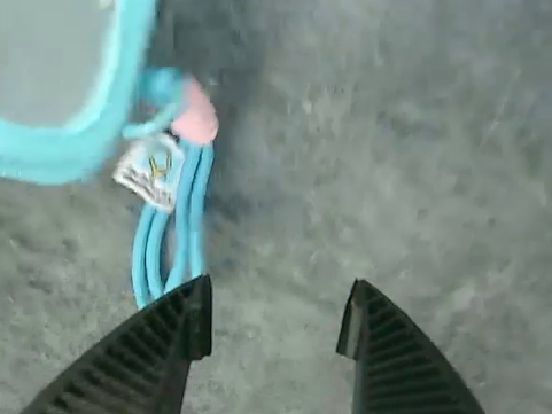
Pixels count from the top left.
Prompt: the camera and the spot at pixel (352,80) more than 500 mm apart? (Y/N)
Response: N

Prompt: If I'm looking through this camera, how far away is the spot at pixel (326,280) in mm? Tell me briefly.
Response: It's roughly 235 mm from the lens.

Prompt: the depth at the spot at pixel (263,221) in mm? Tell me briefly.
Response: Looks like 226 mm.

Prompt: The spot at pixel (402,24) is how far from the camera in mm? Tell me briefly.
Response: Somewhere near 208 mm.

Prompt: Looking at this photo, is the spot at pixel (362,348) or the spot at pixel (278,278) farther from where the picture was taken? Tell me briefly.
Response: I think the spot at pixel (278,278).

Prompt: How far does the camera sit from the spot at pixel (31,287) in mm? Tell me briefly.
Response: 229 mm, roughly.

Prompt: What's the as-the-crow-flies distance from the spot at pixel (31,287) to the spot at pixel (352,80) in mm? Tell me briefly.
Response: Roughly 166 mm.

